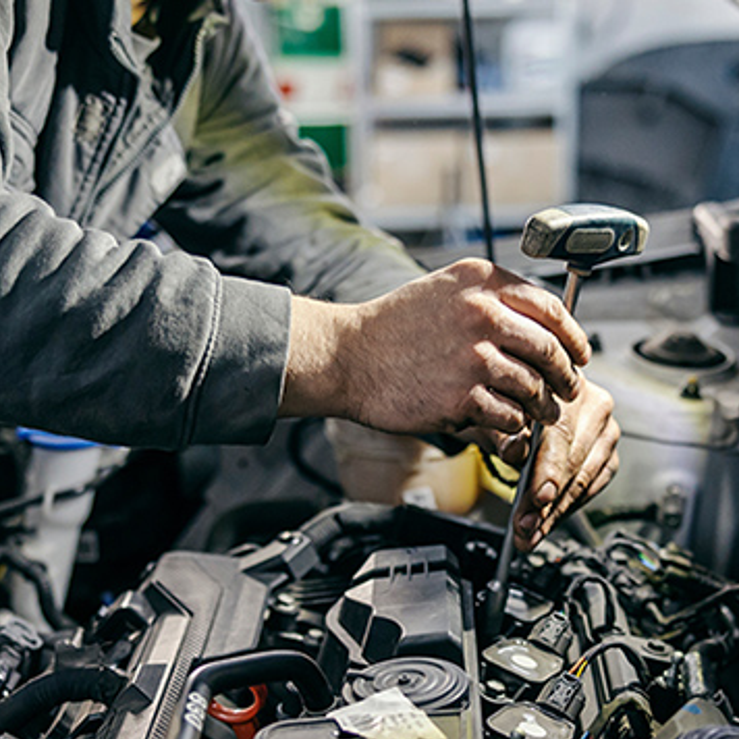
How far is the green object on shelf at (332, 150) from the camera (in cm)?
499.6
